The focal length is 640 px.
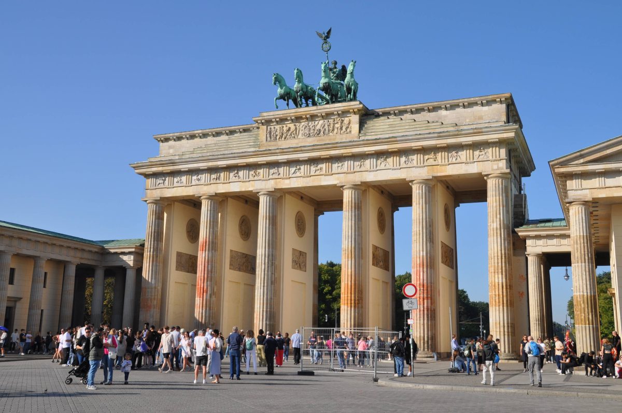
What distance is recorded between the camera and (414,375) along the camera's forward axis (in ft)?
81.5

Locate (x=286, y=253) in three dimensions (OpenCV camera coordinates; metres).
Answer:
(-1.72, 3.33, 45.72)

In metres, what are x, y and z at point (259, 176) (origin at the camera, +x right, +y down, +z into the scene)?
(-3.60, -2.12, 45.19)

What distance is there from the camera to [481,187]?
44562mm

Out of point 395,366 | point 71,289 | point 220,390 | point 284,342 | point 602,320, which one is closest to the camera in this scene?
point 220,390

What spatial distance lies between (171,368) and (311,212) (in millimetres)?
25213

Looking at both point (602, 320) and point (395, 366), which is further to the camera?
point (602, 320)

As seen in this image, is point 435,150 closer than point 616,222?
No

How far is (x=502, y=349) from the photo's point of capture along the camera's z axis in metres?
35.9

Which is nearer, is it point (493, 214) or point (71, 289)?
point (493, 214)

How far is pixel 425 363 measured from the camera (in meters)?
35.2

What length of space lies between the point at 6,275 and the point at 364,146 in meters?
26.5

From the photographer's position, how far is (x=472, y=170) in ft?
128

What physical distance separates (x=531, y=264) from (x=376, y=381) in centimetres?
1935

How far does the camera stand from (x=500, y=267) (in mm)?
37156

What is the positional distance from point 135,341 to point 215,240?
19655 millimetres

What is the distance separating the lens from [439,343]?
39656 mm

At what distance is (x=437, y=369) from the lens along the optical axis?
2880 cm

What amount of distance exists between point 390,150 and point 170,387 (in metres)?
25.6

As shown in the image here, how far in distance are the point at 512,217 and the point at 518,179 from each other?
4.24 m

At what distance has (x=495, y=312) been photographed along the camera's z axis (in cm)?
3669

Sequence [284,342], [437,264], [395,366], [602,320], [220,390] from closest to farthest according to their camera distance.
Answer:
[220,390]
[395,366]
[284,342]
[437,264]
[602,320]

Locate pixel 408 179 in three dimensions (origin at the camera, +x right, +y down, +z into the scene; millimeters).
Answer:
(6199, -1710, 40688)
